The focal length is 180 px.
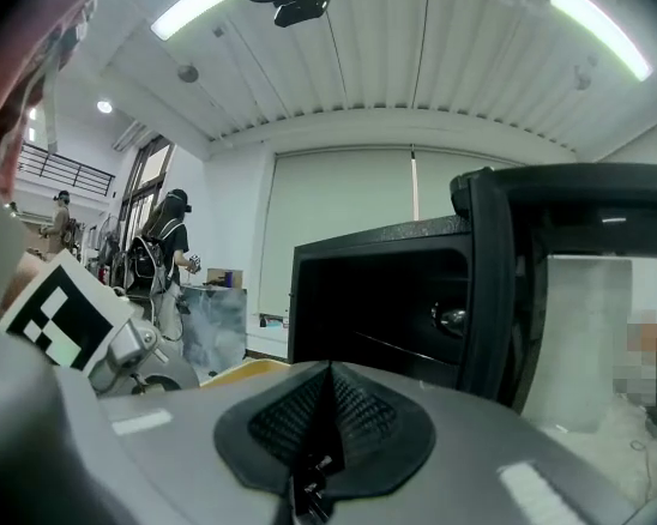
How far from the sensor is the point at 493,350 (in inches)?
2.57

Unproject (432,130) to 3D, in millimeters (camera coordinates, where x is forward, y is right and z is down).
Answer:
(1604, 1139, -1493)

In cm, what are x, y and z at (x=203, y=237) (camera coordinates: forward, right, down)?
(215.9, -168.4, -34.6)

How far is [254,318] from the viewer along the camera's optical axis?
200.5cm

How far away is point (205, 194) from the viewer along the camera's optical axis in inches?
88.15

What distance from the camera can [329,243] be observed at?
30.7 cm

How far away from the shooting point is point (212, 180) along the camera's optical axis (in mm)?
2238

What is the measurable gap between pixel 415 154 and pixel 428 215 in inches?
30.83

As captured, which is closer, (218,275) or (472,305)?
(472,305)

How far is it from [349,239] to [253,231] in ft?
6.474

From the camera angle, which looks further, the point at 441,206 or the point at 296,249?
the point at 441,206

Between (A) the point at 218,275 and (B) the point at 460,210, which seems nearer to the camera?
(B) the point at 460,210

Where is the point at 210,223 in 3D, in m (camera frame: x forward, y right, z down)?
(2.152, -1.568, -0.532)

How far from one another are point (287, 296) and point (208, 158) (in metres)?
2.473

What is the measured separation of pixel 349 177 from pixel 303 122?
0.889 m

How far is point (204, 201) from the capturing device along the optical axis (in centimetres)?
222.6

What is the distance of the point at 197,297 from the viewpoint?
1413 millimetres

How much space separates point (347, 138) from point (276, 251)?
1596mm

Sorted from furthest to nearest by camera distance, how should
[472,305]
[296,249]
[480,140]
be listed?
[480,140]
[296,249]
[472,305]

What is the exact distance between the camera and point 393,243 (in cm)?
20.3

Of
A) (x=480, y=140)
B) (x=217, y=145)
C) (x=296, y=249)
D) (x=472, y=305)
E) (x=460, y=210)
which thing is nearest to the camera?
(x=472, y=305)

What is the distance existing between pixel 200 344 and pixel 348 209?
203.6 cm

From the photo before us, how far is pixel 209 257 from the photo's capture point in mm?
2103
